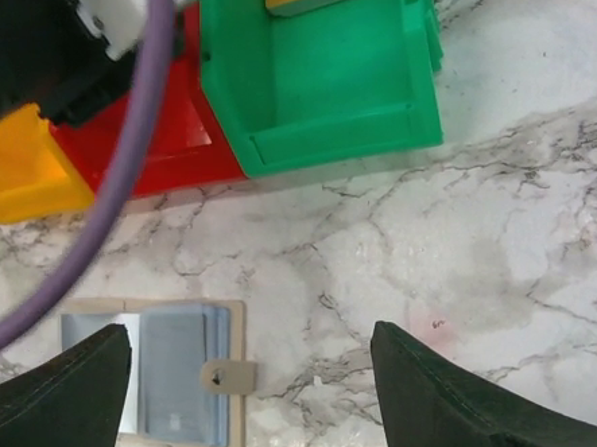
Q: aligned with the green plastic tray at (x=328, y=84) within 40 mm?
A: Nope
Q: left or right of the gripper, the tan bifold card holder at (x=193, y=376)?
A: Left
Q: How far forward must the end effector still travel before its fingertips draw level with the tan bifold card holder?
A: About 96 mm
